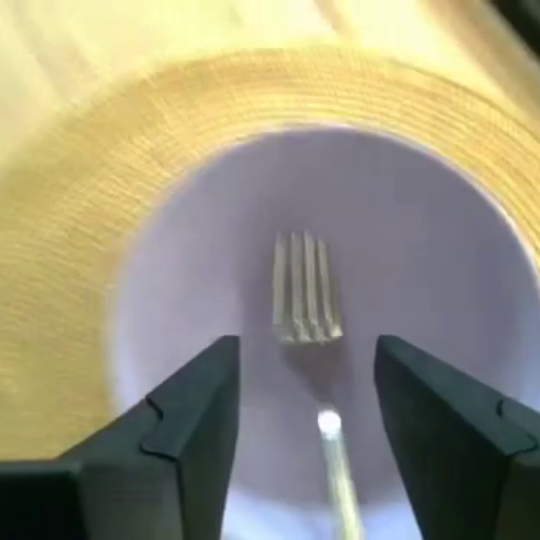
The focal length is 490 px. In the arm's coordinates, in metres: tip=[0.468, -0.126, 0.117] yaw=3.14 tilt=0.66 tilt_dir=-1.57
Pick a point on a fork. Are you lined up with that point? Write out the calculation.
Fork: pixel (308, 300)
Spot straight below the gripper: (290, 386)
Gap right in the image ≈ 0.007 m
Gap up in the image ≈ 0.033 m
Image right, in the arm's axes = (cos(yaw), sin(yaw)) = (cos(3.14), sin(3.14)) = (-1.000, 0.002)
Image up, in the arm's axes = (-sin(yaw), cos(yaw)) = (-0.002, -1.000)
Move = gap right · image right + gap up · image up = 0.007 · (-1.000, 0.002) + 0.033 · (-0.002, -1.000) = (-0.007, -0.033) m
Goal = tip + move = (0.468, -0.126) + (-0.007, -0.033) = (0.461, -0.159) m
Distance to move = √((-0.007)² + (-0.033)²) = 0.034 m
Lined up (within 0.02 m)? 0.034 ≥ 0.02, so no
